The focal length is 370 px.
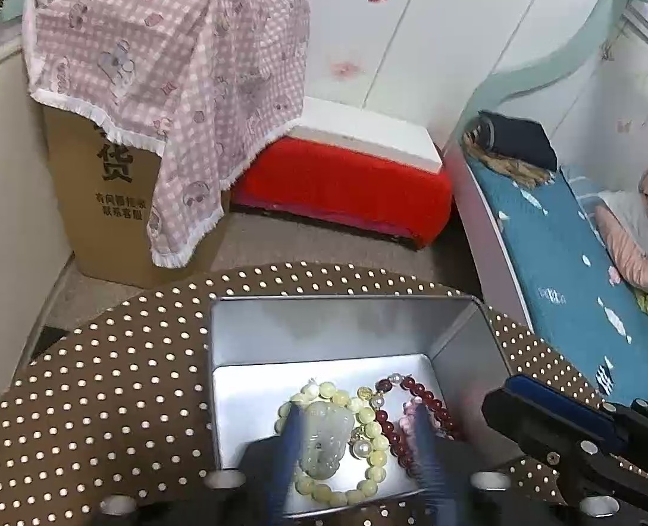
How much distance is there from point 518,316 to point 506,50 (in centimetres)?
103.8

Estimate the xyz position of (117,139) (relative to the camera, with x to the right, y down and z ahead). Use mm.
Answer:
(-386, -242, 586)

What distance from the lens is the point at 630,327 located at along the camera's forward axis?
84.1 centimetres

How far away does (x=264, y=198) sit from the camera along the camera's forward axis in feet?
4.204

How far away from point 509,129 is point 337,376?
127.3 cm

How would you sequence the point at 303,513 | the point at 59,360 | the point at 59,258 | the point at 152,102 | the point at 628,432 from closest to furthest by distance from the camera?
1. the point at 628,432
2. the point at 303,513
3. the point at 59,360
4. the point at 152,102
5. the point at 59,258

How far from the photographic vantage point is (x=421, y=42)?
3.824 ft

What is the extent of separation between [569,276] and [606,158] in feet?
3.133

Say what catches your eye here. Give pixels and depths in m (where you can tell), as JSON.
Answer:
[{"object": "pale bead bracelet", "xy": [359, 444]}, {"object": "jade pendant", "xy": [321, 435], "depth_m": 0.179}, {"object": "tin", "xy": [234, 337], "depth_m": 0.178}, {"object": "dotted tablecloth", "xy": [62, 427], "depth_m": 0.153}, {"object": "dark red bracelet", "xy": [422, 397]}]

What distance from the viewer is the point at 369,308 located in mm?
180

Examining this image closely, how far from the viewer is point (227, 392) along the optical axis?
192 mm

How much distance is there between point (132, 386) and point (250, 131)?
914 millimetres

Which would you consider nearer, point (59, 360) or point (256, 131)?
point (59, 360)

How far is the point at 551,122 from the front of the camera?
1290 millimetres

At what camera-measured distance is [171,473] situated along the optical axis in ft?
0.511

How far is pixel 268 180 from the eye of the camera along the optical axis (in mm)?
1226

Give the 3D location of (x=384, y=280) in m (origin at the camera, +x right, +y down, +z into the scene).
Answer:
(0.047, 0.013, 0.284)

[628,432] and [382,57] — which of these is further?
[382,57]
